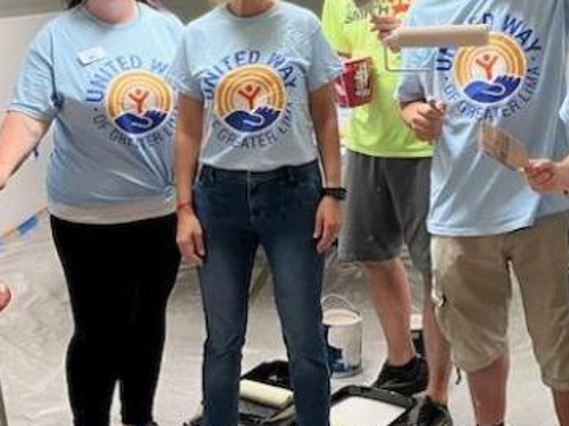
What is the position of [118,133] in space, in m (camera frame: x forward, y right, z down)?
(2.18, -0.38, -0.18)

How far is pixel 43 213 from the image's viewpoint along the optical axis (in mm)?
5016

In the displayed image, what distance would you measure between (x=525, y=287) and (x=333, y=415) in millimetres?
782

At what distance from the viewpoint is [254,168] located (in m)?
2.01

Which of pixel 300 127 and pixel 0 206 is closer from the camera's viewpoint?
pixel 300 127

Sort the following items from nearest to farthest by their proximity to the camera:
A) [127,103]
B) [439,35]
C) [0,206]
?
1. [439,35]
2. [127,103]
3. [0,206]

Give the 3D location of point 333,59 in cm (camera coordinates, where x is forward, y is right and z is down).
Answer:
(207, 11, -33)

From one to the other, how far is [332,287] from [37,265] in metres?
1.28

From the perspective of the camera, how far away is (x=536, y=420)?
8.71ft

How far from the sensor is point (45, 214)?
500 centimetres

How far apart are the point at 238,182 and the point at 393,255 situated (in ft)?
2.70

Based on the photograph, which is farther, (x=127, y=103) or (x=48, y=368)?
(x=48, y=368)

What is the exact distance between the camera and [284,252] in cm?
204

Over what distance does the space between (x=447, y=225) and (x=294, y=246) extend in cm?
34

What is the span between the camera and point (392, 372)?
112 inches

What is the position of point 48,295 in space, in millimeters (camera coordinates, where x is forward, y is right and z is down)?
(3700, -906, 315)

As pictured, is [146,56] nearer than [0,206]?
Yes

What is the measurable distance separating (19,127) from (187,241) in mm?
462

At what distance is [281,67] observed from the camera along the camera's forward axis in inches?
78.3

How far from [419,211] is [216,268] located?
71cm

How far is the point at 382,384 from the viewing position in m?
2.83

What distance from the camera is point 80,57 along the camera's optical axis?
216 cm

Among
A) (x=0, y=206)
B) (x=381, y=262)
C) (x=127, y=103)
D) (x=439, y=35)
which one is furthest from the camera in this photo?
(x=0, y=206)
